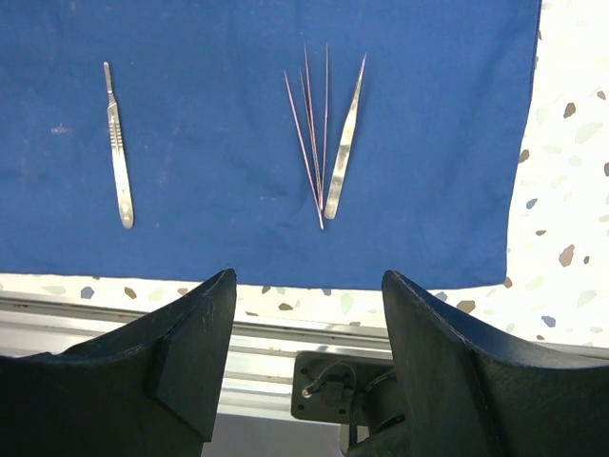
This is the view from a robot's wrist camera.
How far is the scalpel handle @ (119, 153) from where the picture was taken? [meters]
0.316 meters

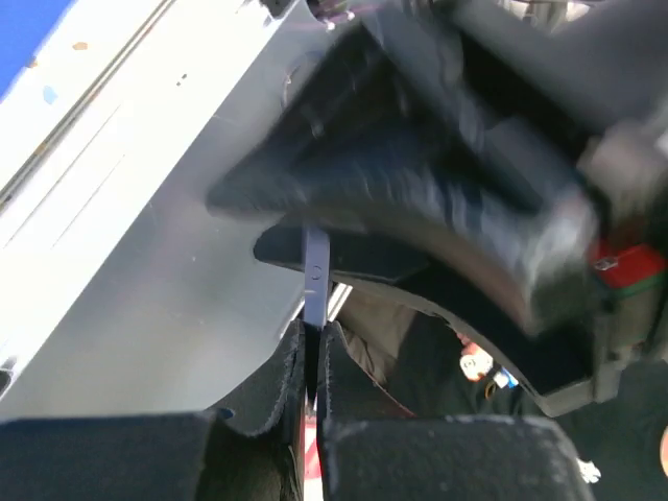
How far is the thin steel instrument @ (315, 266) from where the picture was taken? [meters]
0.131 meters

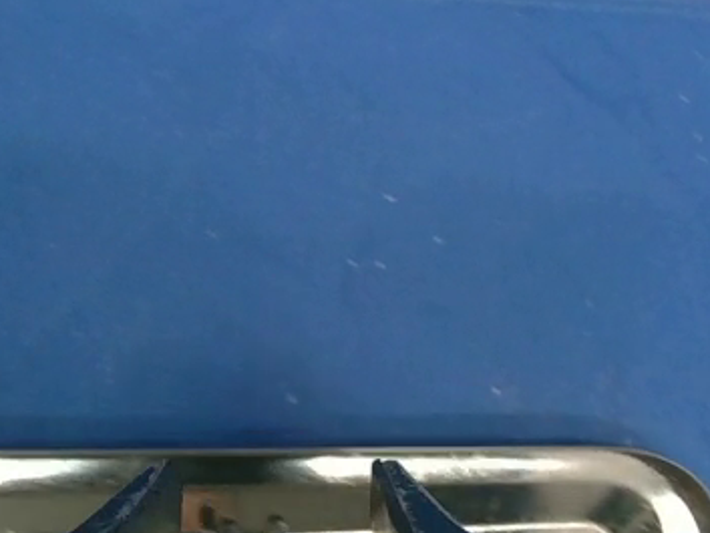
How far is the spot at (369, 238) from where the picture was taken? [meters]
0.178 meters

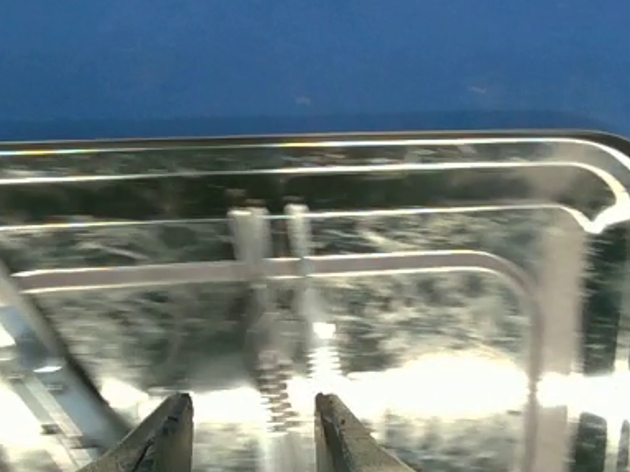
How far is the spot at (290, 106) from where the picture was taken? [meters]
0.175 meters

